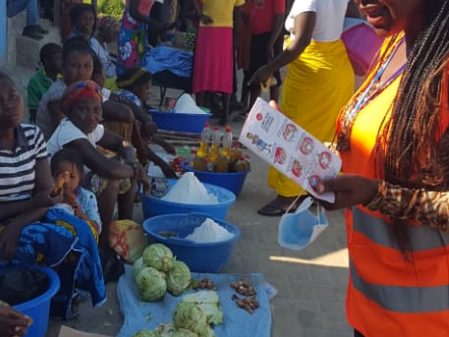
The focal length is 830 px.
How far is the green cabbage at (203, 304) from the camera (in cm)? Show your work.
Edges: (183, 295), (223, 320)
Physical size ≈ 25.8 cm
Size in pixels = √((223 − 183)² + (320 − 295)²) = 47 px
Distance from the camera = focal length × physical size / size in pixels = 830 × 25.8 / 47 = 455.6 cm
